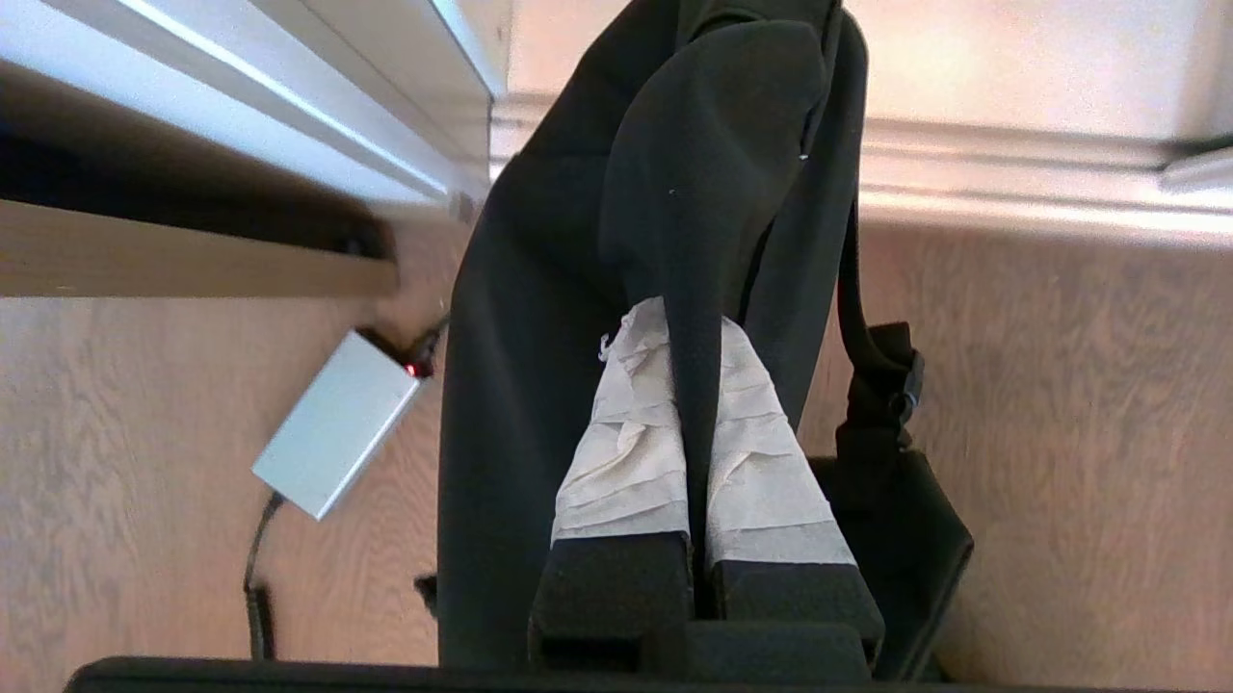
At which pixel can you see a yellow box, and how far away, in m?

I can't answer that: there isn't a yellow box in the photo.

